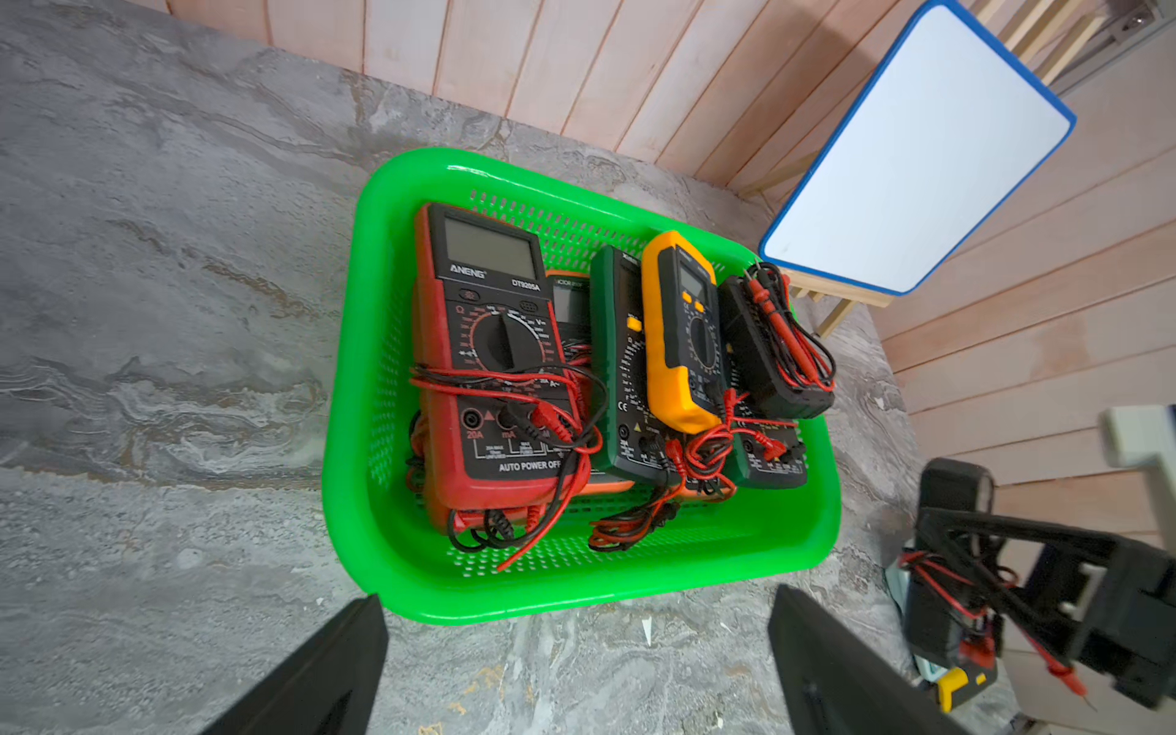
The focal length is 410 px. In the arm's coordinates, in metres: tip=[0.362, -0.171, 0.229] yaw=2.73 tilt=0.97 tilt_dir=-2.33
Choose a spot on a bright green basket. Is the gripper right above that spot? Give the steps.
Bright green basket: pixel (346, 381)
Going straight down, the gripper lands at: (463, 591)
Offset right in the picture ≈ -0.066 m
Offset up in the picture ≈ 0.086 m
Picture right, in the arm's axes = (cos(yaw), sin(yaw)) = (cos(2.73), sin(2.73)) = (-0.916, 0.400)
Picture up, in the arm's axes = (-sin(yaw), cos(yaw)) = (-0.400, -0.916)
Move = offset right · picture right + offset up · picture up = -0.066 · (-0.916, 0.400) + 0.086 · (-0.400, -0.916) = (0.026, -0.105) m
Target = tip + move = (0.362, -0.171) + (0.026, -0.105) = (0.388, -0.276) m
Length of the move = √(0.026² + (-0.105)²) = 0.108 m
Lined up (within 0.02 m)? 0.108 ≥ 0.02, so no
